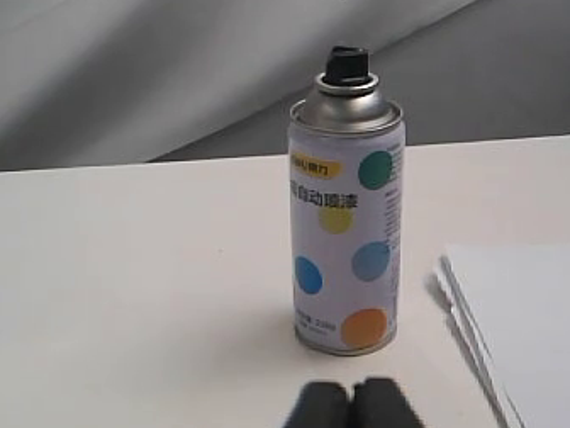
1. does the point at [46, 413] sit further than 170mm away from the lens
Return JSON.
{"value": true}
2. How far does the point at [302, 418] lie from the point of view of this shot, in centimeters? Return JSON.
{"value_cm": 11.1}
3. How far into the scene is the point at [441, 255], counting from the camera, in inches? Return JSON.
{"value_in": 21.4}
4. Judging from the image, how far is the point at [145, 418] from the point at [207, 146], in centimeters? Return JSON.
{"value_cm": 57.6}
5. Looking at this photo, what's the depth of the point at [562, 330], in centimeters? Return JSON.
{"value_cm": 46.2}
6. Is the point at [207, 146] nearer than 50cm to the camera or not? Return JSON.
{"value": false}
